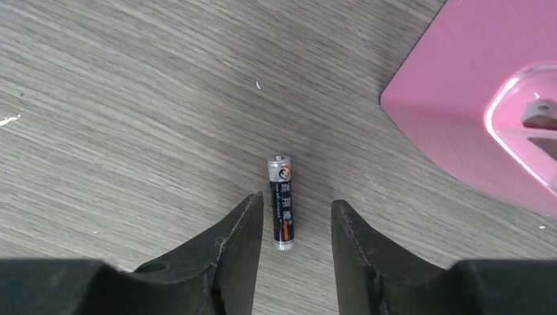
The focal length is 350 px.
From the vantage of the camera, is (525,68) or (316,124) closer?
(525,68)

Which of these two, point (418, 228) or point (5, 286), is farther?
point (418, 228)

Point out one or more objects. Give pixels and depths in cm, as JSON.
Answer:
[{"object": "dark battery", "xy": [281, 203], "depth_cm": 15.4}]

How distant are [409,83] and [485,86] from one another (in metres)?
0.040

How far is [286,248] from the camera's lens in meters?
0.159

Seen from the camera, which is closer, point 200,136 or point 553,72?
point 553,72

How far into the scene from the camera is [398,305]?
4.9 cm

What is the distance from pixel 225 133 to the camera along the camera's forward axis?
154 mm

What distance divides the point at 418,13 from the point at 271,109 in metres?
0.073

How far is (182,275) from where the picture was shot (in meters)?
0.067

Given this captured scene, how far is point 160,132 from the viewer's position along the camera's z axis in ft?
0.506

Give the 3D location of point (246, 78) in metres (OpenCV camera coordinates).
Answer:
(-0.013, -0.033, 0.149)

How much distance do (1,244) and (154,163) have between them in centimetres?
8.2

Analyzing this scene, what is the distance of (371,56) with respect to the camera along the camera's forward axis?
0.146 metres

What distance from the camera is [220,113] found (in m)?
0.152

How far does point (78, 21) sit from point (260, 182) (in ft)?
0.321

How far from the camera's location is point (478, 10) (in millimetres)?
117

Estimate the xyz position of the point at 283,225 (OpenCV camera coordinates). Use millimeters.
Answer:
(2, 31, 156)
